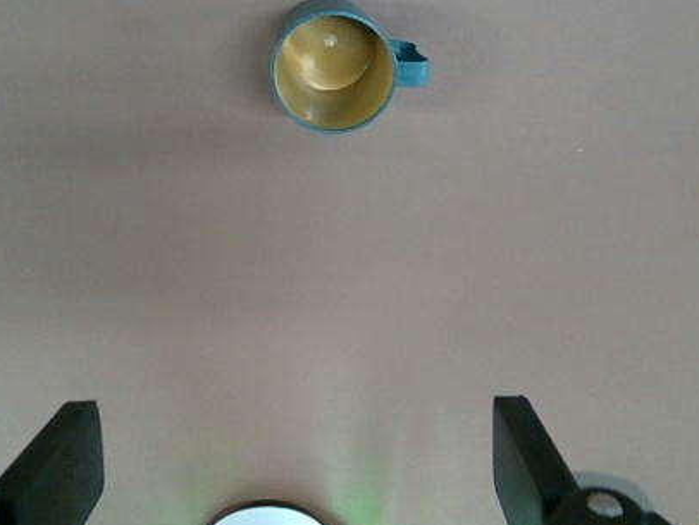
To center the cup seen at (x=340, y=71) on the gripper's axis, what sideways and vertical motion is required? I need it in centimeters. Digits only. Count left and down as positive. [-1.3, -9.3]
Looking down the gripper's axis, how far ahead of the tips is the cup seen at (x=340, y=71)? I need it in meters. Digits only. 0.379
